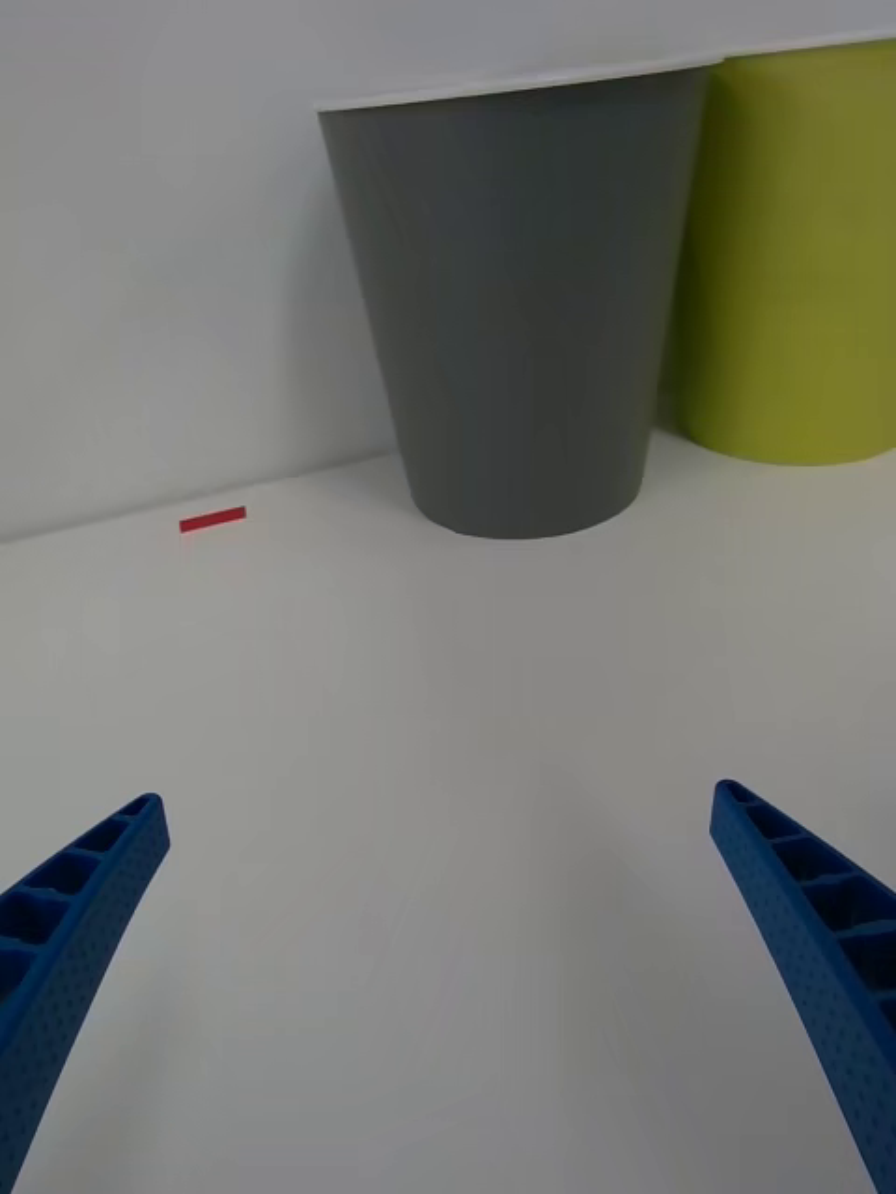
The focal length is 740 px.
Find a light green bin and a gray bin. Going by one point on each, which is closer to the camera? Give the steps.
Light green bin: at (794, 250), depth ≈ 40.8 cm
Gray bin: at (512, 308), depth ≈ 35.6 cm
Compare the depths: 35.6 < 40.8
Closer to the camera: gray bin
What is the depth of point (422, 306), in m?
0.37
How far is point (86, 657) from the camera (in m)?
0.39
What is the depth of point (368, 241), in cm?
37.1
